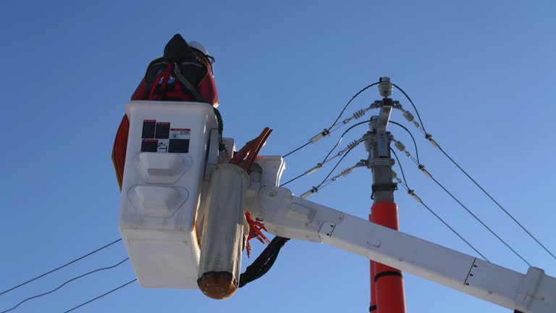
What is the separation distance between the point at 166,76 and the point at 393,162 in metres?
3.15

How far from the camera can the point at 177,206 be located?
621cm

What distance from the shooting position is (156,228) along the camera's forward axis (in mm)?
6129

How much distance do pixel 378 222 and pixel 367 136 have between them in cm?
144

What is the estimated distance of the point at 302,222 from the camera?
22.0 feet

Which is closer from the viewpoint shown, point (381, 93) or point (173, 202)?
point (173, 202)

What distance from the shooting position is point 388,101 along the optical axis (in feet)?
30.3

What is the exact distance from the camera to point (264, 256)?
7219 millimetres

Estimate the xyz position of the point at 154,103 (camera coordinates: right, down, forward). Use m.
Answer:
(-1.03, -0.44, 6.65)

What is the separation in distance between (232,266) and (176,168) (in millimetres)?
924

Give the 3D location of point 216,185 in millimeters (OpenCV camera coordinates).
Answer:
(-490, 235, 6387)

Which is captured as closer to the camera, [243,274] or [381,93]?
[243,274]

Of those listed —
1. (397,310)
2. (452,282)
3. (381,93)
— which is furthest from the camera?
(381,93)

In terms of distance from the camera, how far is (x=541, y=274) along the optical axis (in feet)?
19.6

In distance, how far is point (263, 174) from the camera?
7.09 m

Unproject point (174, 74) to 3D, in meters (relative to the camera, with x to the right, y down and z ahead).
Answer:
(-0.91, -0.72, 7.00)

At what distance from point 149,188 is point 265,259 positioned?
4.92 ft

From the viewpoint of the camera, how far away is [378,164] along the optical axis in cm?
895

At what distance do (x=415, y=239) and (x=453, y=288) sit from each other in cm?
48

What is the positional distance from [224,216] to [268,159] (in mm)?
1076

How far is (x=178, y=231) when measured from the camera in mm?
6145

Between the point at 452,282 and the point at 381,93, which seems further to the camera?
the point at 381,93

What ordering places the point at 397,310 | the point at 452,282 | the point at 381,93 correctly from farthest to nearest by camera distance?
the point at 381,93 → the point at 397,310 → the point at 452,282
